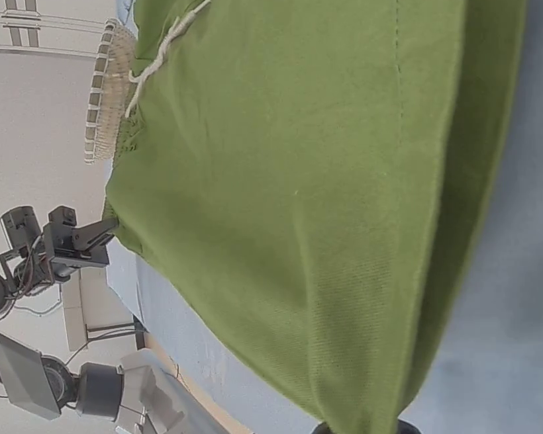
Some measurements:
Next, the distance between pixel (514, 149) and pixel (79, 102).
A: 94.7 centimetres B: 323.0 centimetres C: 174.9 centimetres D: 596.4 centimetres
B
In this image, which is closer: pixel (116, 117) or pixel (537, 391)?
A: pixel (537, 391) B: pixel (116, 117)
A
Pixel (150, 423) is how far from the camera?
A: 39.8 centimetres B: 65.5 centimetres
A
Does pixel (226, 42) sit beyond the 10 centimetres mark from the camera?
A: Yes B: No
A
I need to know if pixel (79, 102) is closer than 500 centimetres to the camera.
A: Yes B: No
A
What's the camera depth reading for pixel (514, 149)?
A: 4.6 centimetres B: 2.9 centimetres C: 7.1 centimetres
C
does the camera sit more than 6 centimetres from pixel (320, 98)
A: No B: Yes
B
